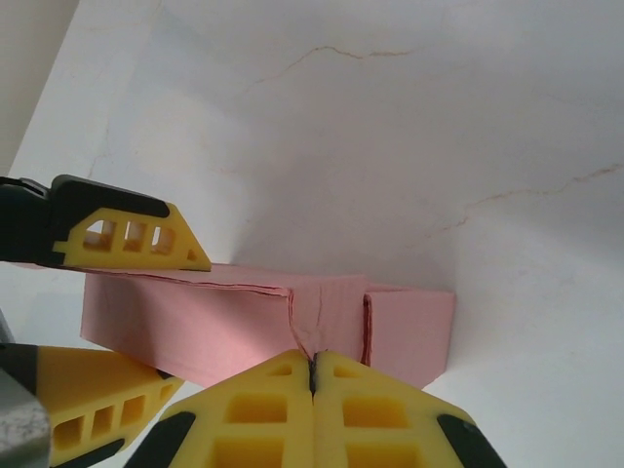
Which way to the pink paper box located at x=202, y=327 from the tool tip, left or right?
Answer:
Left.
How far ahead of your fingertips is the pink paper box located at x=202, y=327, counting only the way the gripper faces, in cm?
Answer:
~3.6 cm.
